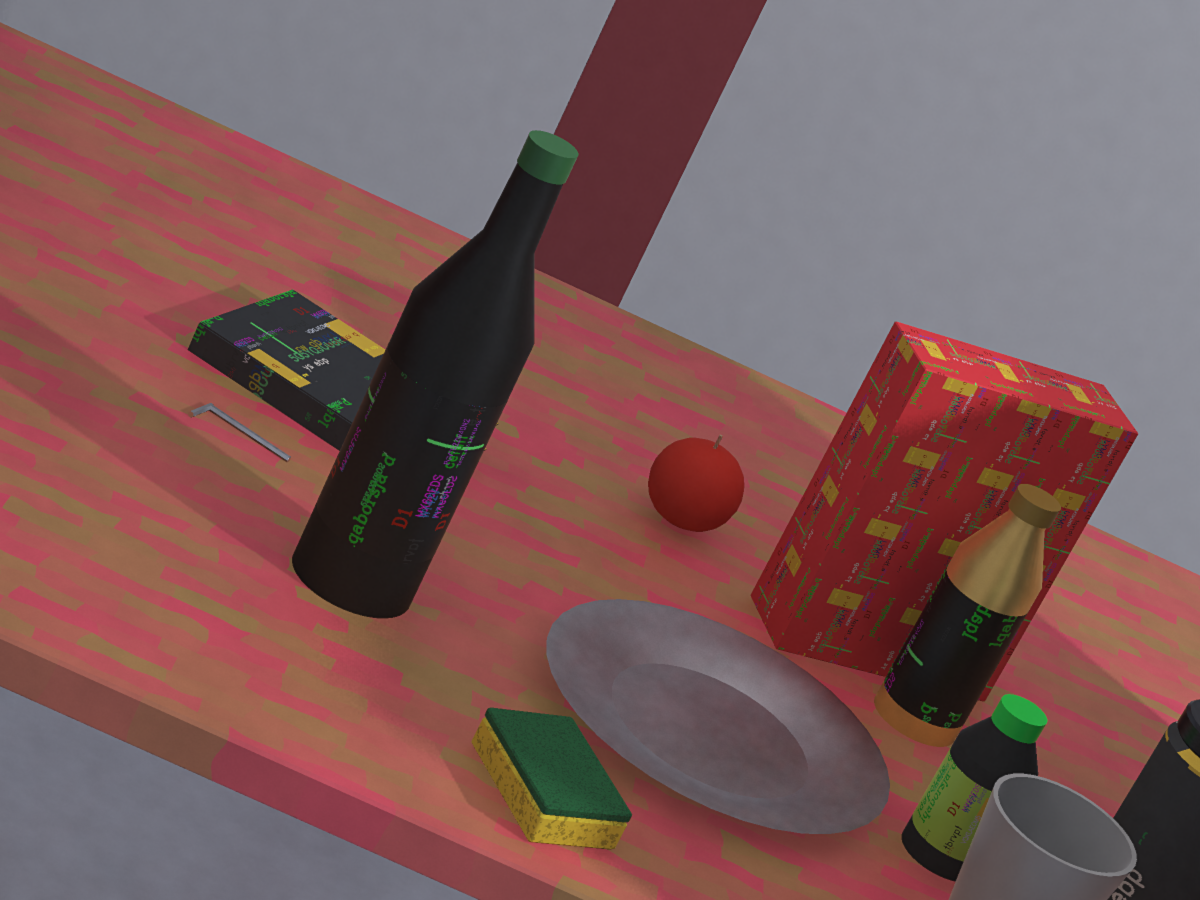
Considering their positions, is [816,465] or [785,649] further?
[816,465]

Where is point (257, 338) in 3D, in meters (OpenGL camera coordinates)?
(-0.222, 0.072, -2.066)

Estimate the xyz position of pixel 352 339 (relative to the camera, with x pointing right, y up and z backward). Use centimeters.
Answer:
(-16.5, 7.4, -212.7)

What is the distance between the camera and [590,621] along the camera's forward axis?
1.940m

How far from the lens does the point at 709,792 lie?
1.830 metres

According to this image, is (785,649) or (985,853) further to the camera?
(785,649)

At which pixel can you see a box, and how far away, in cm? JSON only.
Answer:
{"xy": [931, 491], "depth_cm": 201.0}

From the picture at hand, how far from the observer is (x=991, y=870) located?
5.783 ft

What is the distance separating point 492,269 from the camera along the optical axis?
1.779m

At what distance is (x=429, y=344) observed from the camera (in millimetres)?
1787

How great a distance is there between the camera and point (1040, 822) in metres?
1.822

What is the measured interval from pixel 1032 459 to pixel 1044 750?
0.205 m

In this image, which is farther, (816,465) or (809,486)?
(816,465)

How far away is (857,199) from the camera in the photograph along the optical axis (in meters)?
4.327

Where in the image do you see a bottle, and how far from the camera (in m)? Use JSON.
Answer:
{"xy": [971, 783], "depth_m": 1.858}

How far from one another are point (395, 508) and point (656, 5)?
4.496 ft

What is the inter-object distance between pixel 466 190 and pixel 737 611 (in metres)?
2.407

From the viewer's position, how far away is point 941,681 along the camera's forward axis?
2002 mm

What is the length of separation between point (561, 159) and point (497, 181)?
8.721 feet
